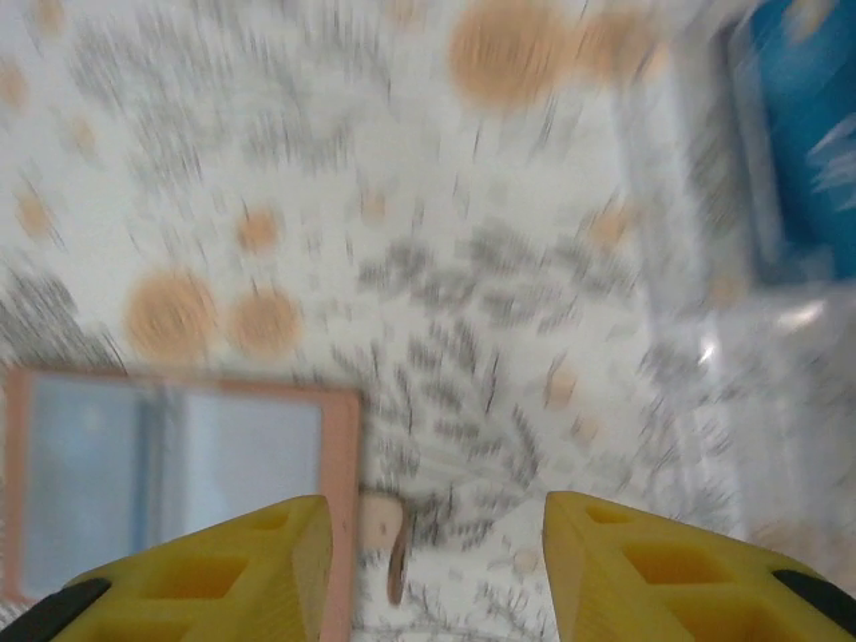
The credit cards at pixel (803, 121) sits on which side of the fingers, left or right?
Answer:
right
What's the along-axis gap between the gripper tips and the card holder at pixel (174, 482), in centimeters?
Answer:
~9.6 centimeters
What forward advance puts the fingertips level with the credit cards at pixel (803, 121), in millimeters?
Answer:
~84 millimeters
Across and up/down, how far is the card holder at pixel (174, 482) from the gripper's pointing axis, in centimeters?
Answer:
10.6 centimeters left / 7.8 centimeters down
